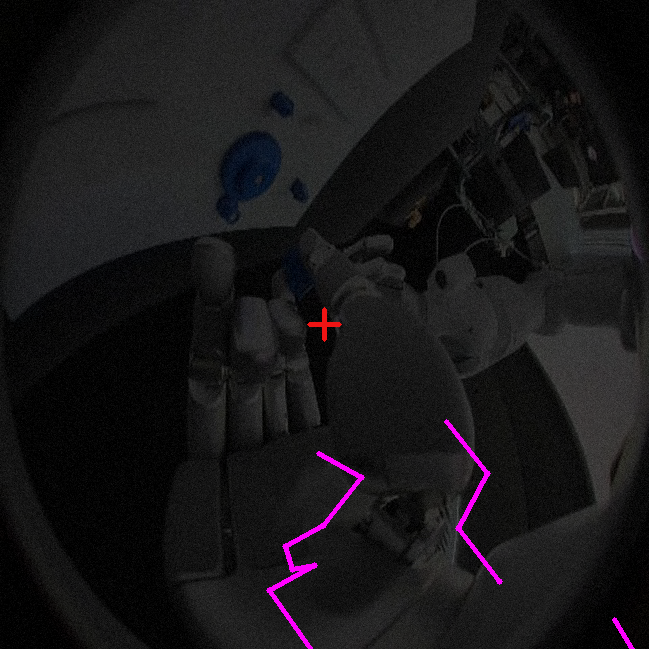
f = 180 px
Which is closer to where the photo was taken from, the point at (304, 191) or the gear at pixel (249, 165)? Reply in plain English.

Of the point at (304, 191) and the gear at pixel (249, 165), nearest the camera position is the gear at pixel (249, 165).

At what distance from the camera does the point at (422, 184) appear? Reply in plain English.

Seen from the camera, the point at (422, 184) lies at a depth of 100.4 cm.

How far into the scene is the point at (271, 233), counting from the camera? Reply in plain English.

From the lens, the point at (271, 233) is about 27.8 cm away.

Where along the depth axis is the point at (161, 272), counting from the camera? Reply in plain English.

The camera is separated from the point at (161, 272) by 16.1 cm.

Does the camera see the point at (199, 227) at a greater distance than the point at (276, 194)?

No

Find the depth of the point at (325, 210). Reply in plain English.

The depth at the point at (325, 210) is 33.8 cm.

